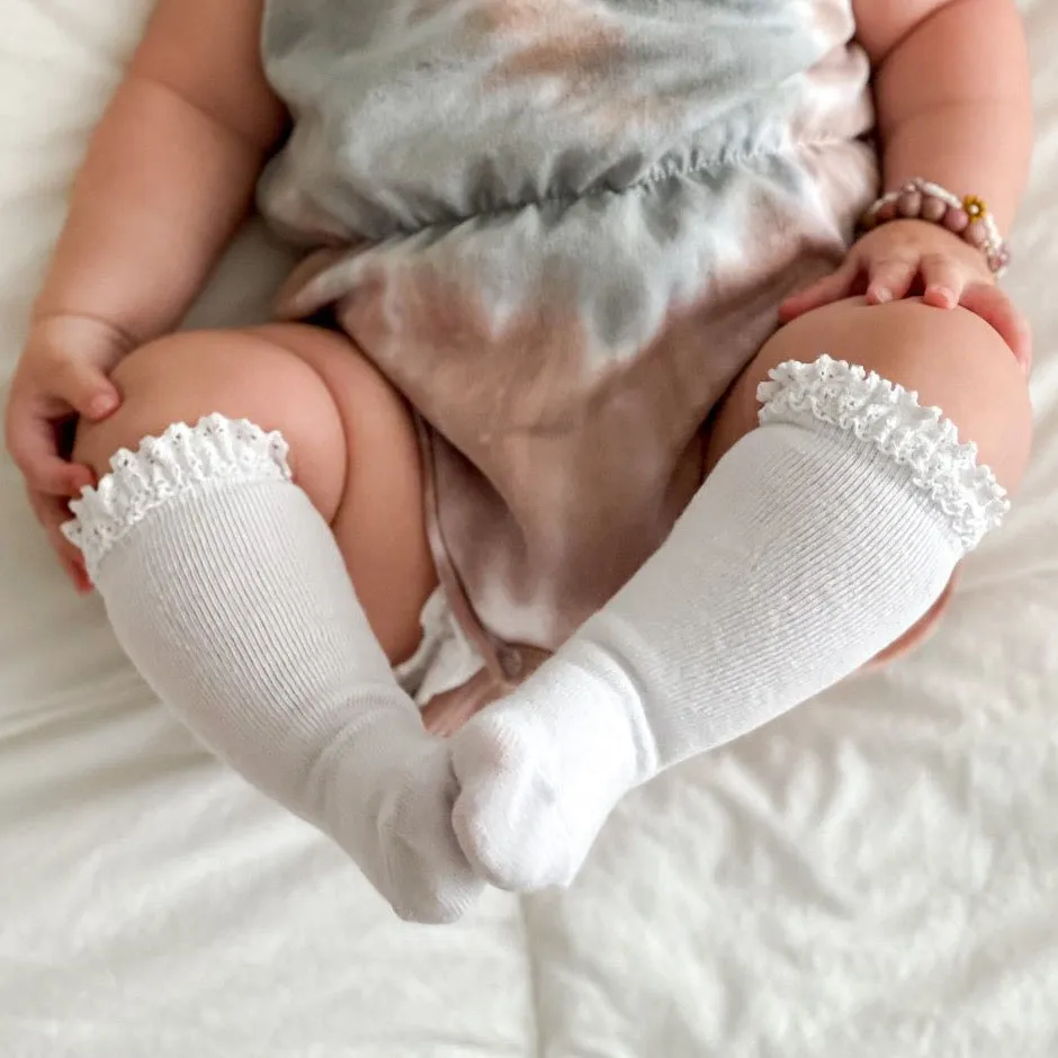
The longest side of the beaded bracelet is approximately 4.6 cm.
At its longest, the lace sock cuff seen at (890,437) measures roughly 7.6 cm.
